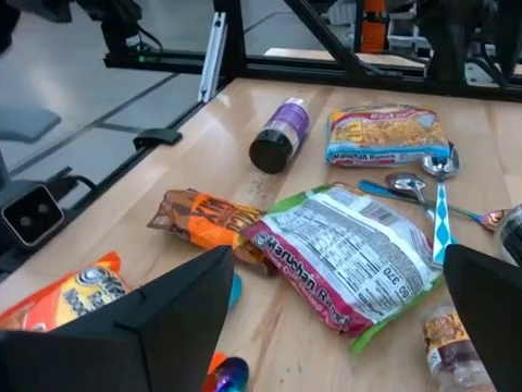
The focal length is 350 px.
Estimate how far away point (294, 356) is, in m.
0.235
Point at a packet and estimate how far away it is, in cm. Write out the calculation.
Position in the image: (385, 134)
Edge pixels: (330, 135), (443, 135)
Apparent span = 443 - 330 = 113 px
Real span ≈ 12.2 cm
Distance from the camera = focal length * real span / apparent span = 350 * 12.2 / 113 = 37.8 cm
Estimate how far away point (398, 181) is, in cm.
37.1
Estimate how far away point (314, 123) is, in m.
0.497
